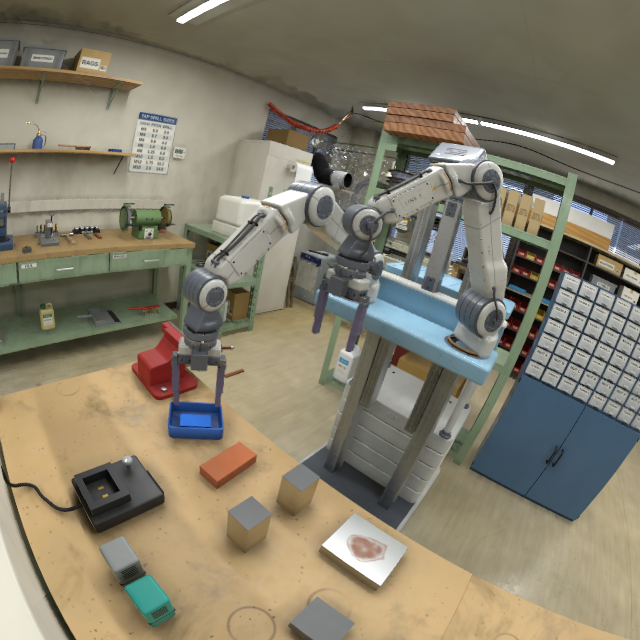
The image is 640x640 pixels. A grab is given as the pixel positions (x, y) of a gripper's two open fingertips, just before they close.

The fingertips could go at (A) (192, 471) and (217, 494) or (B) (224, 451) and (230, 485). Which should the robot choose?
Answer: B

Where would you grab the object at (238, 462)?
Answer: [[213, 454], [247, 478]]

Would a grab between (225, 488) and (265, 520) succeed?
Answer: No

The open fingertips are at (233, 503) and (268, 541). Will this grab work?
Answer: Yes

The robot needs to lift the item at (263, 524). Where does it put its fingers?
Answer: [[228, 505], [268, 540]]

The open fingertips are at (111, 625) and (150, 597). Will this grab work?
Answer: No

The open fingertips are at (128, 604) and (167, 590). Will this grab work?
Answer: Yes

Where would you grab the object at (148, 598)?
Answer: [[125, 614], [172, 584]]

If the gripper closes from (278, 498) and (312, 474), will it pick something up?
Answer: Yes

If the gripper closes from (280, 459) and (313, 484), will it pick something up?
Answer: No

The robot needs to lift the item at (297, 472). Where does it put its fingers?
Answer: [[279, 474], [317, 502]]

